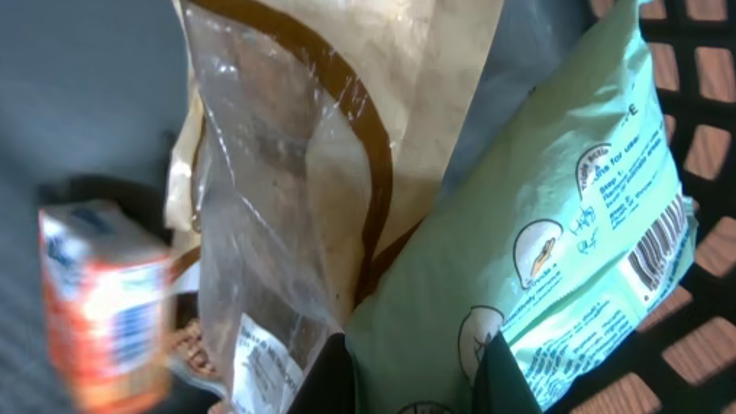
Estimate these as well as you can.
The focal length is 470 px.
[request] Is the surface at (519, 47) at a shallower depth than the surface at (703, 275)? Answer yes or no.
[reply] no
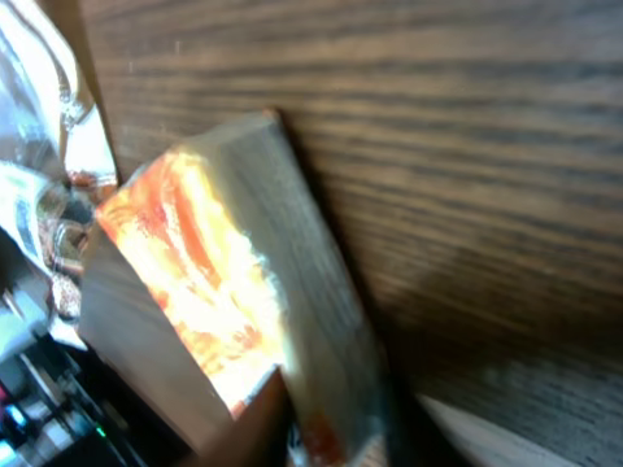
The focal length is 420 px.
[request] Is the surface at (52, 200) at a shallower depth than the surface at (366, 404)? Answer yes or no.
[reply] no
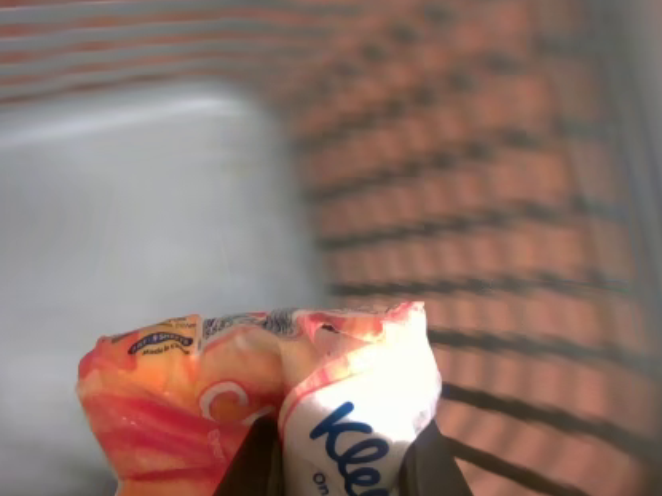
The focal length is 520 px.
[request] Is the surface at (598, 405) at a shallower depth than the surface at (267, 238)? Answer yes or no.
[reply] yes
